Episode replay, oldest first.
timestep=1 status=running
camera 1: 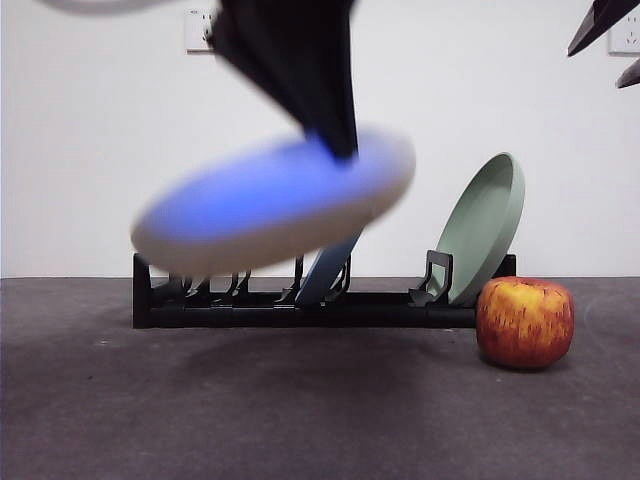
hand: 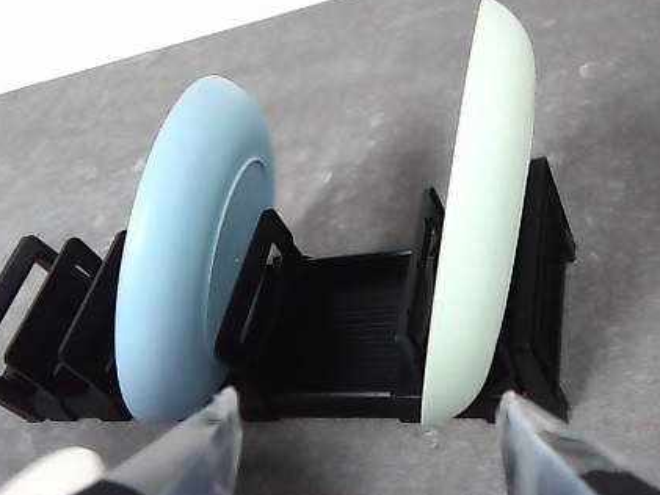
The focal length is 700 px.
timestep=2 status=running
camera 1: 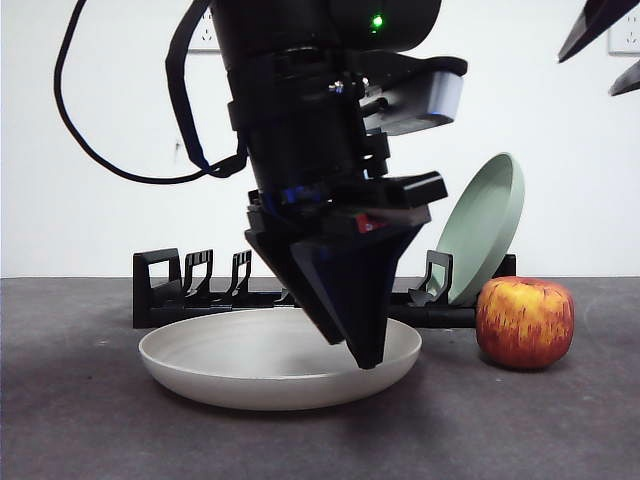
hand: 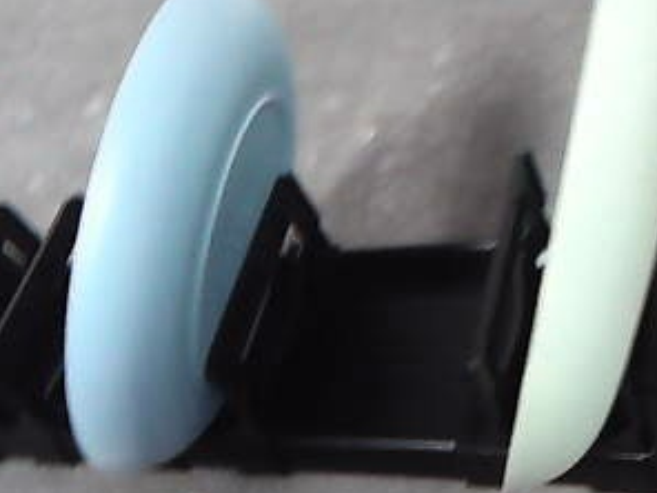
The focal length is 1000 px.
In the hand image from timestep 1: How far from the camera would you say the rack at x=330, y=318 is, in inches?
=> Approx. 18.6 inches.
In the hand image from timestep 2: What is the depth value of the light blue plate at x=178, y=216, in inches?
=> Approx. 12.9 inches.
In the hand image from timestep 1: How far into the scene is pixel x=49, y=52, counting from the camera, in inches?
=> Approx. 36.1 inches.
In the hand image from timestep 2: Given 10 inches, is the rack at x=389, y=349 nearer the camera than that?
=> Nope.
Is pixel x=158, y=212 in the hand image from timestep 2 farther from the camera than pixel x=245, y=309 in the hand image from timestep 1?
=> Nope.
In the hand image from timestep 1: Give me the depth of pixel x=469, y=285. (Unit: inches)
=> Approx. 10.0 inches.
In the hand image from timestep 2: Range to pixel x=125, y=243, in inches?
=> Approx. 12.3 inches.
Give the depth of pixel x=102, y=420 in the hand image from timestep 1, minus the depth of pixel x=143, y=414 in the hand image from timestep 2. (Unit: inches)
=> 6.6 inches.
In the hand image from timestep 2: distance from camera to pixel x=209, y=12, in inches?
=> Approx. 13.9 inches.
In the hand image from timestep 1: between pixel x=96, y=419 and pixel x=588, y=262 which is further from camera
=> Pixel x=96, y=419.
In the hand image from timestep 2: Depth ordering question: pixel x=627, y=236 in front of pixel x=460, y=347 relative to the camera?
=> Yep.
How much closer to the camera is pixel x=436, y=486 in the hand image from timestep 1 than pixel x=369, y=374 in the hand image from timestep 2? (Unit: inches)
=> 3.1 inches.
